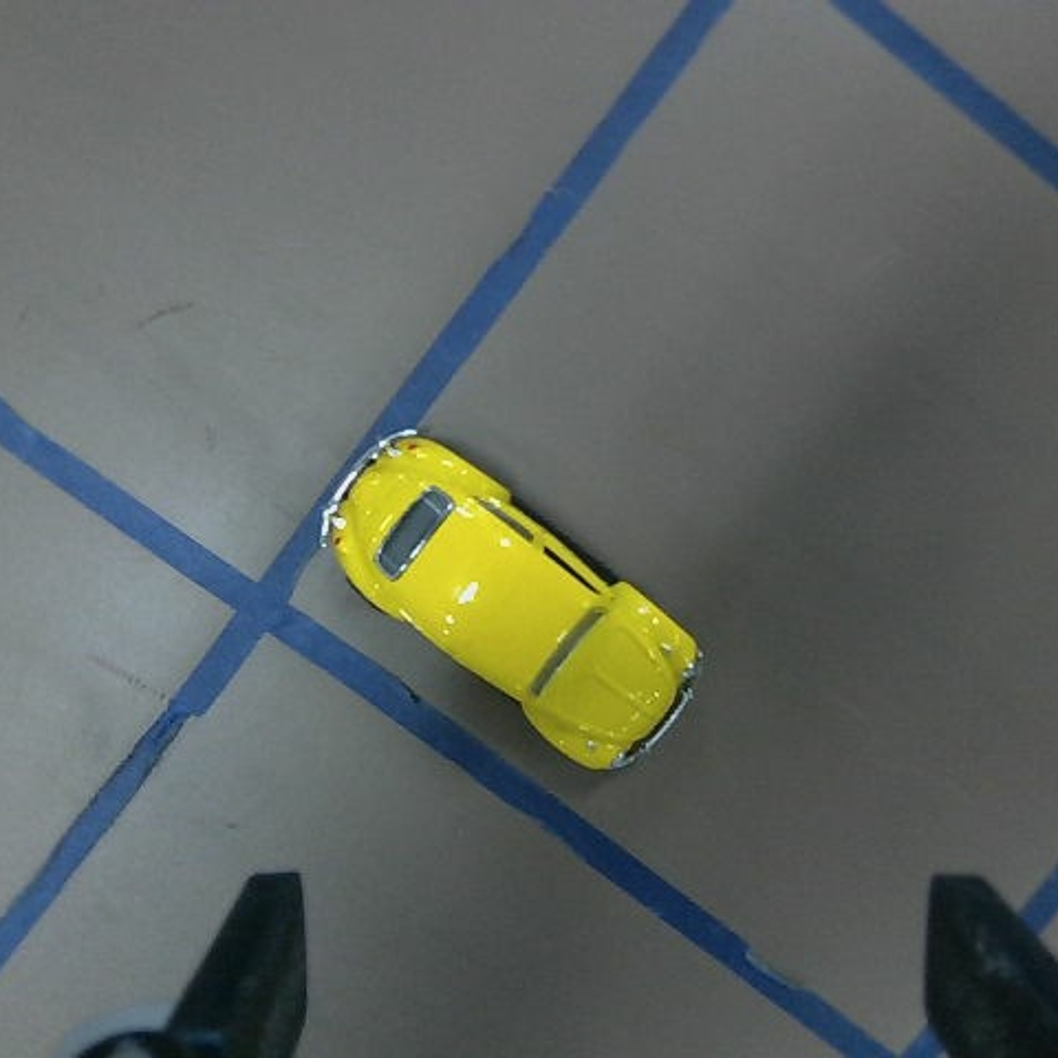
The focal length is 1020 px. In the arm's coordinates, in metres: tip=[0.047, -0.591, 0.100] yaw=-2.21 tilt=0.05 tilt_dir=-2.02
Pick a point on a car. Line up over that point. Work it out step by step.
Car: at (521, 627)
Spot straight below the gripper: (565, 730)
Gap right in the image ≈ -0.010 m
Gap up in the image ≈ 0.026 m
Image right, in the arm's axes = (cos(yaw), sin(yaw)) = (cos(-2.21), sin(-2.21)) = (-0.597, -0.803)
Image up, in the arm's axes = (-sin(yaw), cos(yaw)) = (0.803, -0.597)
Move = gap right * image right + gap up * image up = -0.010 * (-0.597, -0.803) + 0.026 * (0.803, -0.597) = (0.027, -0.007) m
Goal = tip + move = (0.047, -0.591) + (0.027, -0.007) = (0.074, -0.598) m
Distance to move = sqrt(0.027^2 + (-0.007)^2) = 0.028 m
Already lined up (within 0.02 m)? 0.028 >= 0.02, so no
